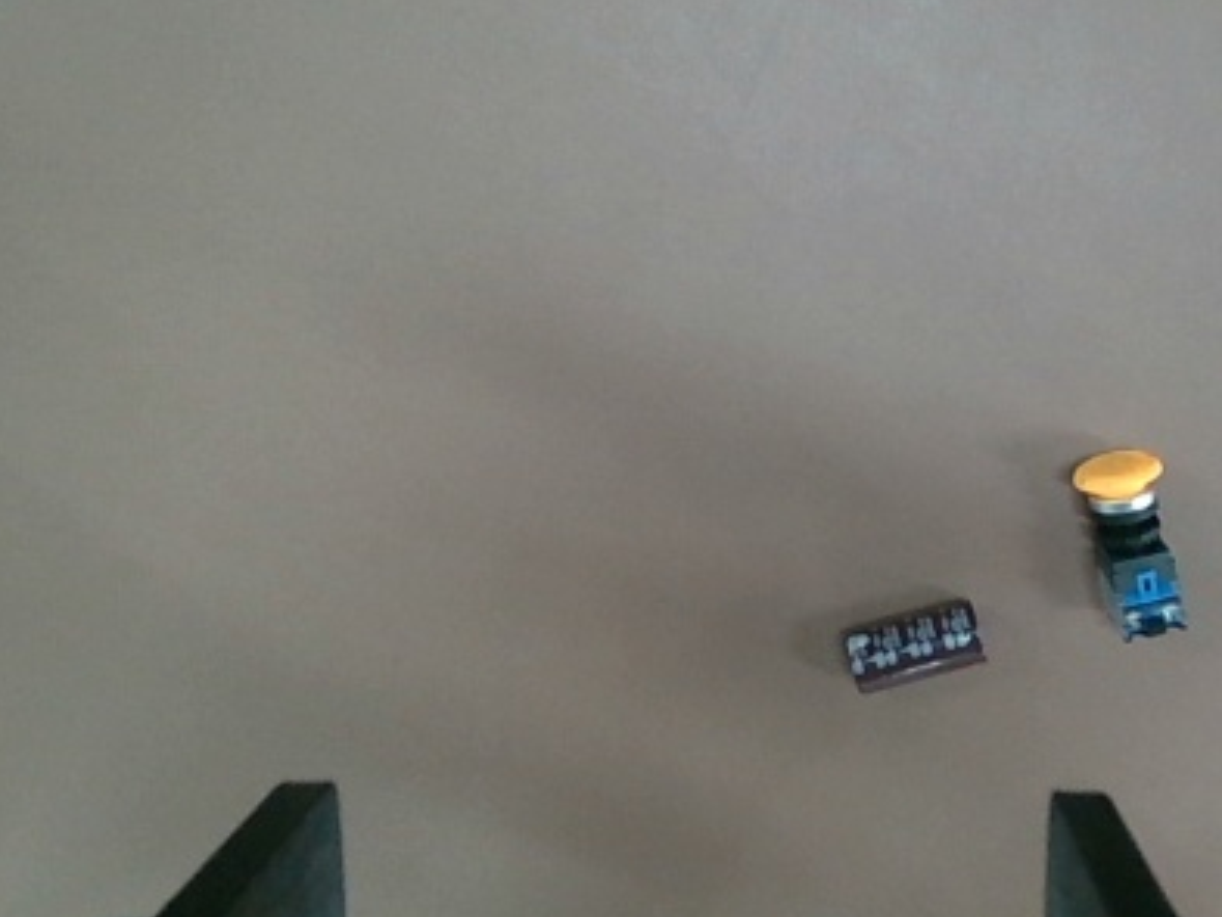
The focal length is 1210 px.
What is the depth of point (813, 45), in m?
0.536
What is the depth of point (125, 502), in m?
0.579
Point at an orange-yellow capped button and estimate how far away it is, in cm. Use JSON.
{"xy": [1127, 539], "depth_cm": 53.6}
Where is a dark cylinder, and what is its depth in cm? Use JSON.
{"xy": [912, 641], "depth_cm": 55.1}
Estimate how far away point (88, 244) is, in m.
0.561
